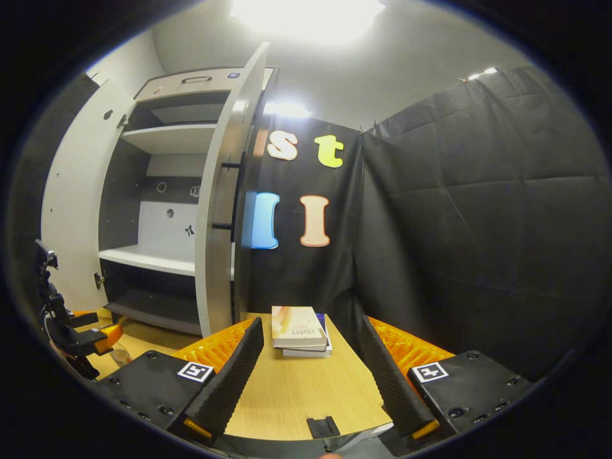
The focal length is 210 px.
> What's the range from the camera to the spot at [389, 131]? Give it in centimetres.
102.6 centimetres
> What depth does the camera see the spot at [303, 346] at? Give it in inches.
22.5 inches
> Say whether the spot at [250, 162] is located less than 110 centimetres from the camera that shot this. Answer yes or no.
Yes
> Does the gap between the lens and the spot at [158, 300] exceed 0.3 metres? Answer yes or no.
Yes
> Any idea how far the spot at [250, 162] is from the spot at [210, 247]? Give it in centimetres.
29.9 centimetres
